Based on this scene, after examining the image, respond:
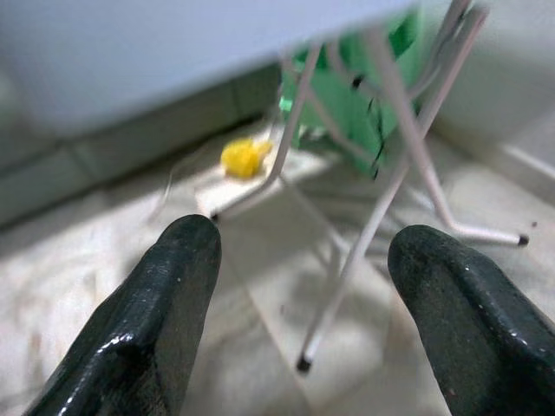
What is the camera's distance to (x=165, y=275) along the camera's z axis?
67mm

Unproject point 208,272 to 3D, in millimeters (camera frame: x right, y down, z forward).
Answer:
(-18, 16, 92)

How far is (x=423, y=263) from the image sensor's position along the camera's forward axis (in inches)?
3.35

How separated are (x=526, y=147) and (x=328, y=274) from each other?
2.040 feet

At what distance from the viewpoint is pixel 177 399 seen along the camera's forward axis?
7.0 centimetres

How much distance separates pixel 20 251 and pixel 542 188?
4.802 feet

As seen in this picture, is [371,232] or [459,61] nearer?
[459,61]

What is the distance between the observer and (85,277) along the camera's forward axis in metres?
0.939

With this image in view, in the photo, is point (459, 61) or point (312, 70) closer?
point (459, 61)

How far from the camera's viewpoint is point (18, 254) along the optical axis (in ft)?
3.341

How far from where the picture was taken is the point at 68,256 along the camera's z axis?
3.251 feet

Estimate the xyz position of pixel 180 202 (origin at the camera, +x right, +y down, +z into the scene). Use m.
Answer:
(-0.301, -0.026, 1.078)

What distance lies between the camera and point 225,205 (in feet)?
3.389

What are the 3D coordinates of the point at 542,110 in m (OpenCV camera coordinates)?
(0.634, -0.243, 0.835)

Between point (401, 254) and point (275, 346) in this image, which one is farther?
point (275, 346)

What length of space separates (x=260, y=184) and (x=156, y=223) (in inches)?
12.87

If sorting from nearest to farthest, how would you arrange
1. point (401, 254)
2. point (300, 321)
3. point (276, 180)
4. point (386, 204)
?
point (401, 254) → point (386, 204) → point (300, 321) → point (276, 180)

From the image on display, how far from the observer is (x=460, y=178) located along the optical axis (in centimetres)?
100.0

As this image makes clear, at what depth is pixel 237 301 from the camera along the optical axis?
863 mm

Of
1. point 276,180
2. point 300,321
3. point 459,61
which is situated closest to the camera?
point 459,61

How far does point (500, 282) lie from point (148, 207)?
110.7 cm

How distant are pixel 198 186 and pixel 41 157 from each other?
1.431 ft

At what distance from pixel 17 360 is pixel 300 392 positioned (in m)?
0.666
